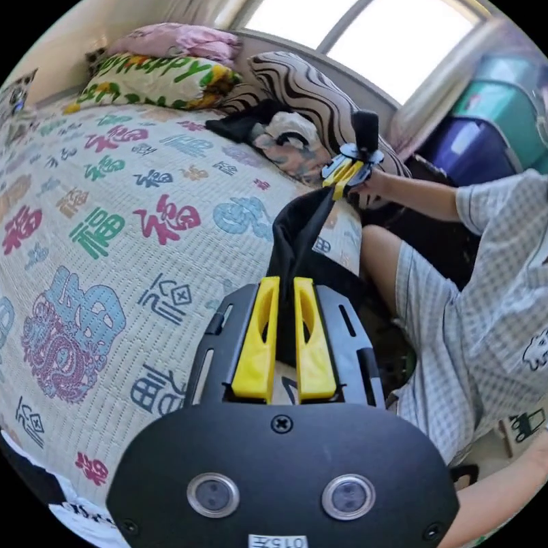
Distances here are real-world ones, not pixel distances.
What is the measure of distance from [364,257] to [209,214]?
1.479 ft

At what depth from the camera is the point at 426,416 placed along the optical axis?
0.214 metres

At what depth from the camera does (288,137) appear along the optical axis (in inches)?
20.95

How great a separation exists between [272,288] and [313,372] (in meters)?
0.056

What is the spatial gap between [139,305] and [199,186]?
274 millimetres

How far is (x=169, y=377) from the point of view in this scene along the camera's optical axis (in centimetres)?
18.9

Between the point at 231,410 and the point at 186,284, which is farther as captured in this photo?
the point at 186,284

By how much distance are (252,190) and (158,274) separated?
0.305 m

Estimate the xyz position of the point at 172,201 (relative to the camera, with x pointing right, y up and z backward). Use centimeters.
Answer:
(-19.4, 13.7, -32.0)

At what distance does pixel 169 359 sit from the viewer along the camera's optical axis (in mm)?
201

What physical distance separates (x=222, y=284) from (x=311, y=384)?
24.2cm

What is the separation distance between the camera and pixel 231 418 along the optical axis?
4.7cm

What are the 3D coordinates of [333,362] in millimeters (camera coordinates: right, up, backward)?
(23, -35, -68)

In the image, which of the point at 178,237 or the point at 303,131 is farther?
the point at 303,131

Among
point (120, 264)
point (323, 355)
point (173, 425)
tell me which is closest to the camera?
point (173, 425)

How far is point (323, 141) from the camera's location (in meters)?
0.582

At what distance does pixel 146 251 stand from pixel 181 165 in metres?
0.259

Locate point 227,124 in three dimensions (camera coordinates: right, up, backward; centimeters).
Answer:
(-18.1, 54.9, -57.2)

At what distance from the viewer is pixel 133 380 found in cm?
16.9

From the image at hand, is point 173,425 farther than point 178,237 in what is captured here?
No

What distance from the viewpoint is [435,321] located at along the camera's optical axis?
0.334 metres

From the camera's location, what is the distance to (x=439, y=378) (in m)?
0.248

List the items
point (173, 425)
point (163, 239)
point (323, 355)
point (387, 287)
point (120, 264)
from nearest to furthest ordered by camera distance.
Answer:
point (173, 425)
point (323, 355)
point (120, 264)
point (163, 239)
point (387, 287)
